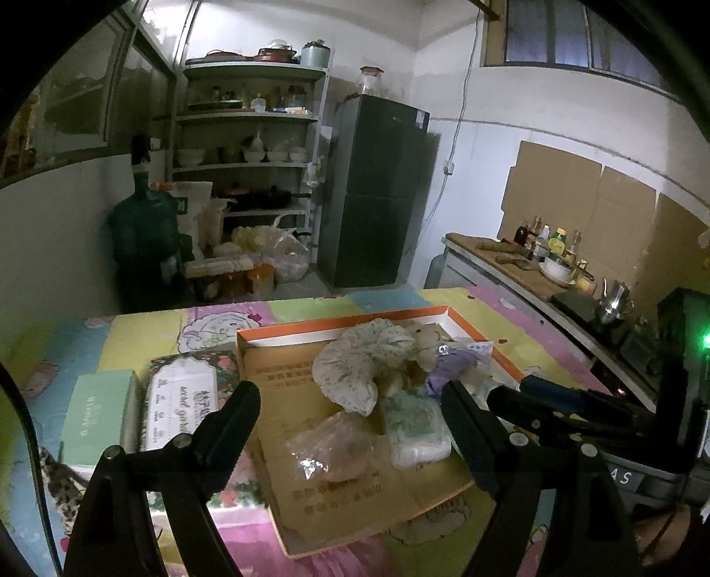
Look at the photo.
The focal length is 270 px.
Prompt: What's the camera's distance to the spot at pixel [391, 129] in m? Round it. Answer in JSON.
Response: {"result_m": 1.5}

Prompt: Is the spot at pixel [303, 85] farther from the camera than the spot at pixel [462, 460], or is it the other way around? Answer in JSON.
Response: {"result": "spot at pixel [303, 85]"}

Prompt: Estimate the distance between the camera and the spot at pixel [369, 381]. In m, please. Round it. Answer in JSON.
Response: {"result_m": 0.2}

